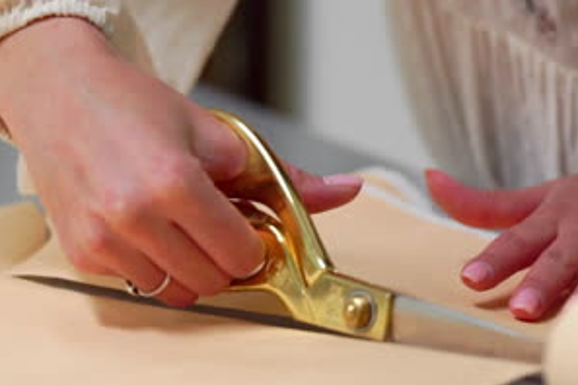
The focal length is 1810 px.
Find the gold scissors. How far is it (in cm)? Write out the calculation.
Position in the image: (337, 290)
Edge pixels: (224, 189), (536, 360)
Span in the image = √((536 − 224)² + (360 − 189)²) = 356 px
Actual span ≈ 15.5 cm
Depth = focal length × actual span / span in the image = 1810 × 15.5 / 356 = 78.8 cm
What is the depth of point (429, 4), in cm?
109.3
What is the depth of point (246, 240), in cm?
78.1
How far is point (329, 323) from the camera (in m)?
0.79
